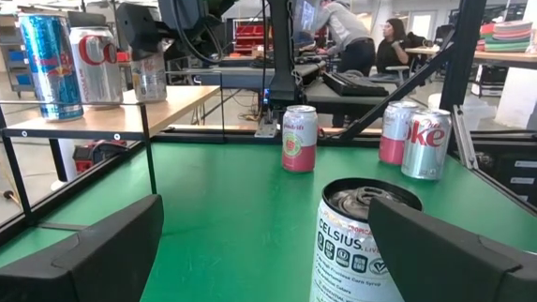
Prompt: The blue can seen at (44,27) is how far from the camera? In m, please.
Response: Roughly 0.361 meters.

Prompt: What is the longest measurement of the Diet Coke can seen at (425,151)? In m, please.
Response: Roughly 0.123 meters.

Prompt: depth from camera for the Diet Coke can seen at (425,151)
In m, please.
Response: Roughly 0.528 meters.

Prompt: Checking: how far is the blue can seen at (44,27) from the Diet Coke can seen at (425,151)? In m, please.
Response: Roughly 0.603 meters.

